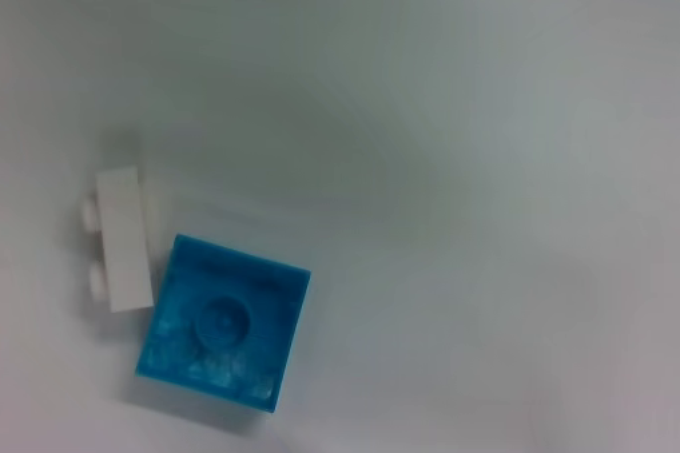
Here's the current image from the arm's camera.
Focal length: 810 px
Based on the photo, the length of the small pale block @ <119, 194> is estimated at 3cm.
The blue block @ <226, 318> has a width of 3cm.
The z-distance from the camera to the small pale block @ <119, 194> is 18cm.
